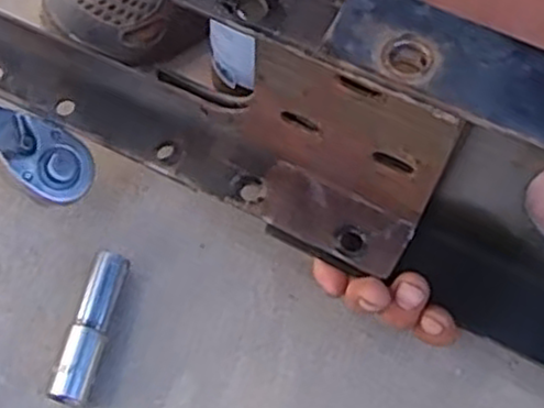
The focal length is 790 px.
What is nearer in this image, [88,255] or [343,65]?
[343,65]

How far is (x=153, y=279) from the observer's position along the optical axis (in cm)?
42.4

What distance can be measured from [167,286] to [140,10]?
0.550 feet

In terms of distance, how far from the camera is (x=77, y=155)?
16.01 inches

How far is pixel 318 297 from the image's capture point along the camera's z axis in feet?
1.391

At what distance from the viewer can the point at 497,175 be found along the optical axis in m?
0.331

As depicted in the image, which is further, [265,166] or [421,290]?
[265,166]

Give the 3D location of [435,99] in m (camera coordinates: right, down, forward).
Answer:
(0.050, -0.033, 0.251)

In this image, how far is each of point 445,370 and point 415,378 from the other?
0.016 metres

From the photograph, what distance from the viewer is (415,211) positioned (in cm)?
37.6

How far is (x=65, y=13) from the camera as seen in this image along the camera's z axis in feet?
1.513

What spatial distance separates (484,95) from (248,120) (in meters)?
0.148

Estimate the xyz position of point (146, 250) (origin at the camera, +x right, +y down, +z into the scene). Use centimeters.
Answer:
(-6.9, 2.5, 43.2)

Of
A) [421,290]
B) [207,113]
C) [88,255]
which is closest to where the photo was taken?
[421,290]

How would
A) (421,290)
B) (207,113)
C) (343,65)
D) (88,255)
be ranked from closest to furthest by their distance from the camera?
(343,65)
(421,290)
(207,113)
(88,255)

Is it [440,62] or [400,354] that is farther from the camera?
[400,354]

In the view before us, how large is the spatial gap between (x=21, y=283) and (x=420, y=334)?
0.208 m

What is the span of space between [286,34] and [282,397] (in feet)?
0.671

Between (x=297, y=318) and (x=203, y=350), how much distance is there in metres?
0.051

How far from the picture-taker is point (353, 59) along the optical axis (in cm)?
25.6

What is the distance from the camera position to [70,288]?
41.9 cm

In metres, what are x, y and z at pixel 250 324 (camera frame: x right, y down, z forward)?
(-0.012, 0.063, 0.417)

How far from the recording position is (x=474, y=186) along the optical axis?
13.53 inches
